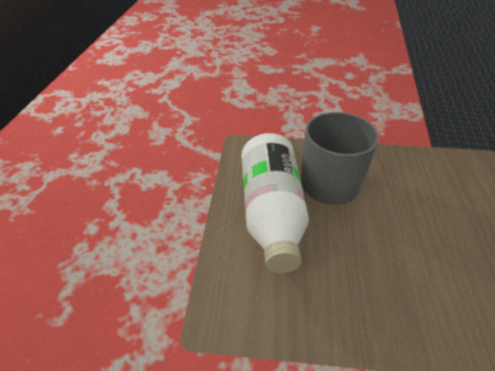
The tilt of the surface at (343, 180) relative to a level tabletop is 88 degrees.
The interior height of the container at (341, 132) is 3 inches.
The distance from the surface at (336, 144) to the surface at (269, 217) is 6 inches.
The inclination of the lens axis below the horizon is 45 degrees.
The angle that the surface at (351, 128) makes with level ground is 89 degrees.
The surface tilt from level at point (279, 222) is 29 degrees.
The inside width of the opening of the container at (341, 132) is 3 inches.
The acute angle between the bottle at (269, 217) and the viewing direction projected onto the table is 3 degrees.
